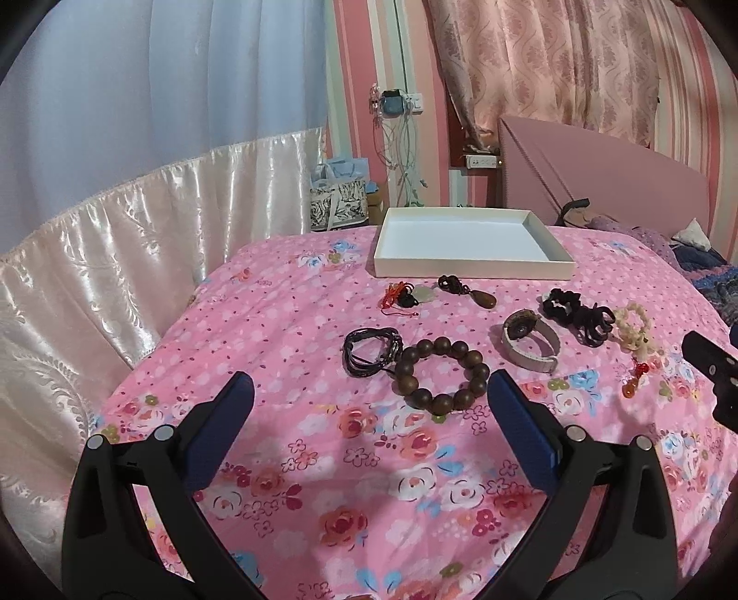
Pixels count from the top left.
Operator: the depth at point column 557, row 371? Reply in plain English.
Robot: The range from the camera to point column 557, row 371 is 25 centimetres.
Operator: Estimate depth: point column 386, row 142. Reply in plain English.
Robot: The distance from the camera to point column 386, row 142 comes out to 117 centimetres.
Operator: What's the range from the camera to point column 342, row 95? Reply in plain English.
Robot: Along the camera's viewing axis, point column 342, row 95 is 105 centimetres out.
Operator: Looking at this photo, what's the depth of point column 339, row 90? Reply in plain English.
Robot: From the lens, point column 339, row 90 is about 104 centimetres away.
